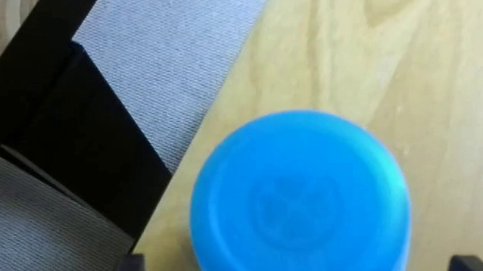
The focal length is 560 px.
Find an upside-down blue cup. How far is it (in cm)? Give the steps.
Pixel: (301, 224)
Edges: (189, 235), (409, 235)
Size in the image = 409 - 189 = 220 px
Real size ≈ 5.5 cm
Depth = focal length * real size / size in the image = 560 * 5.5 / 220 = 14.0 cm
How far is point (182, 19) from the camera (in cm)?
117.0
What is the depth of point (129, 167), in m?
0.626
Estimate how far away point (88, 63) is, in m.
0.456
